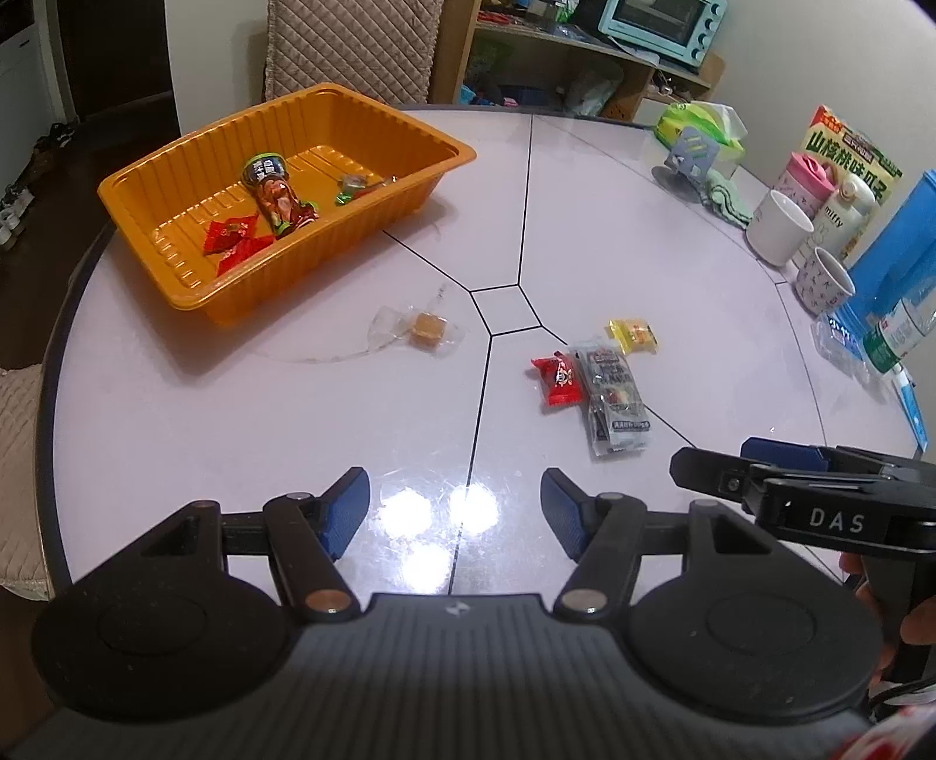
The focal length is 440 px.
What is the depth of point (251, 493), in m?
0.23
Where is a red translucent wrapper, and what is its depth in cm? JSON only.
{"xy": [557, 370], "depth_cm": 29.2}
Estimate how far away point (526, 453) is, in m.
0.28
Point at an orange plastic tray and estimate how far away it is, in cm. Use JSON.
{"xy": [329, 130], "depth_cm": 41.2}
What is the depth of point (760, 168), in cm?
102.6
